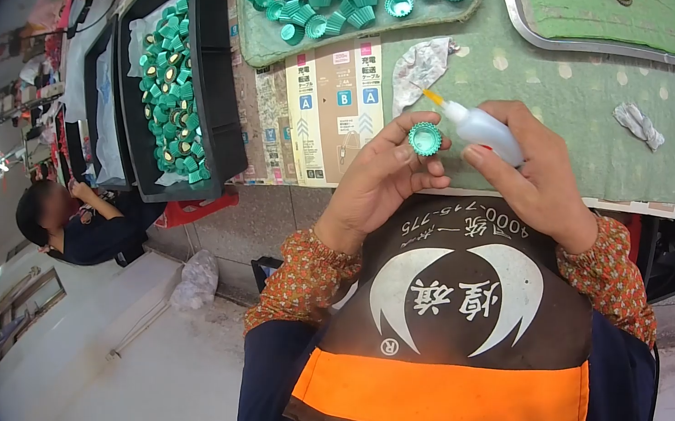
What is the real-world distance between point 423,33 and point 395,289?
28.6 cm

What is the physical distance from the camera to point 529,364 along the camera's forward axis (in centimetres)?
15.3

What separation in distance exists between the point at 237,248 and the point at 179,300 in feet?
2.04

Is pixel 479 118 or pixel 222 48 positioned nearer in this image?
pixel 479 118

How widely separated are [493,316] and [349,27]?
0.35 m

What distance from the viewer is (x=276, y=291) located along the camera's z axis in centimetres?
36.3

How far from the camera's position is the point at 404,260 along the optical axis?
27.2 cm

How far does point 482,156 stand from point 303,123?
0.26 meters

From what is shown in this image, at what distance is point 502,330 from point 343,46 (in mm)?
360

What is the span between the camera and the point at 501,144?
0.19 metres

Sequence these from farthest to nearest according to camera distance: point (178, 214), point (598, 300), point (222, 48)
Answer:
1. point (178, 214)
2. point (222, 48)
3. point (598, 300)

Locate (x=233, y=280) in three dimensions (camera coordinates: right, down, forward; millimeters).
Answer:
(-783, 510, 1940)

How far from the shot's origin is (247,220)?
5.464 feet

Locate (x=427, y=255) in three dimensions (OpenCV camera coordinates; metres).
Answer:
(0.088, 0.044, 0.265)

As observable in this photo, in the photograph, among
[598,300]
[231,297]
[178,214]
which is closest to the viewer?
[598,300]

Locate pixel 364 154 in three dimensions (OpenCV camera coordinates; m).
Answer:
(0.027, -0.058, 0.288)

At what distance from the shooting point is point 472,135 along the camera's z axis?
0.649 ft

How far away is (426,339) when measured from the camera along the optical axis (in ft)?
0.68

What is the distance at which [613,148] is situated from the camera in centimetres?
20.8

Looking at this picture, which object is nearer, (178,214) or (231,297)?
(178,214)

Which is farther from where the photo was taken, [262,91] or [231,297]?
[231,297]

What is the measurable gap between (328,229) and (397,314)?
12.9 cm

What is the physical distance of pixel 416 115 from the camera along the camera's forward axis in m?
0.26
